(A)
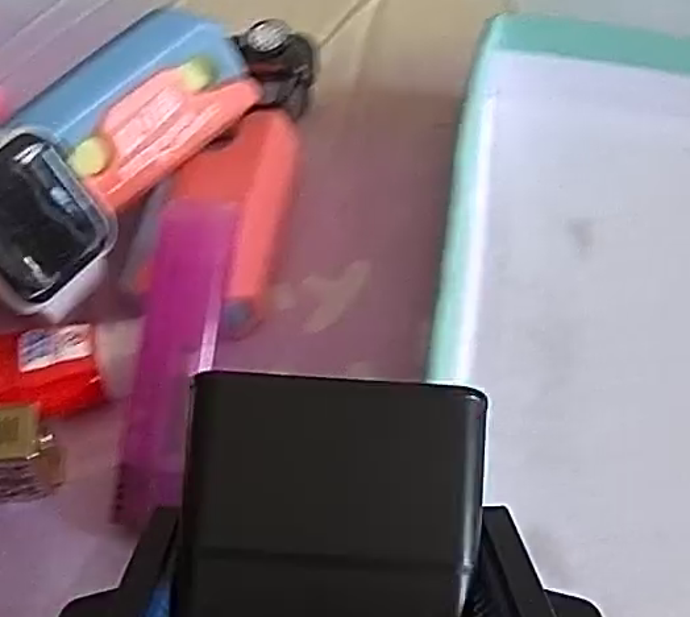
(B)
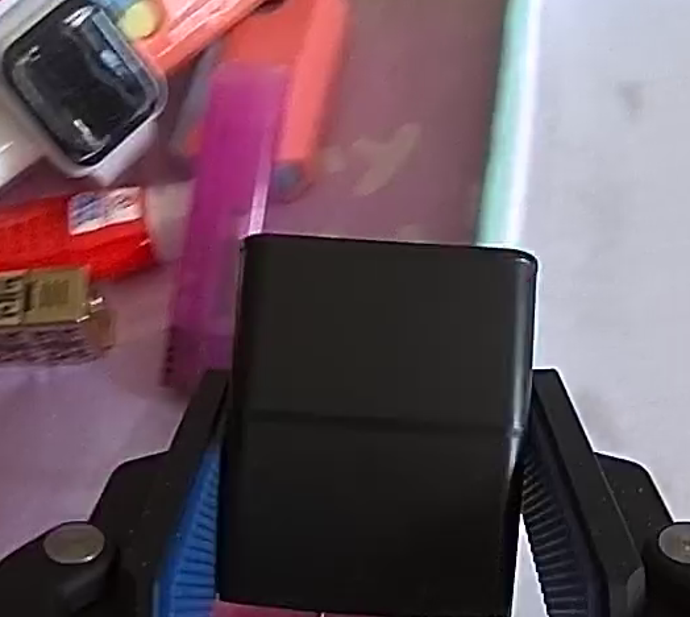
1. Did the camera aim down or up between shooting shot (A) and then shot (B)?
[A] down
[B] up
A
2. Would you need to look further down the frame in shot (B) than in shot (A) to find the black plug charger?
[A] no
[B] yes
A
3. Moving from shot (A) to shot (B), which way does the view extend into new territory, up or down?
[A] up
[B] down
B
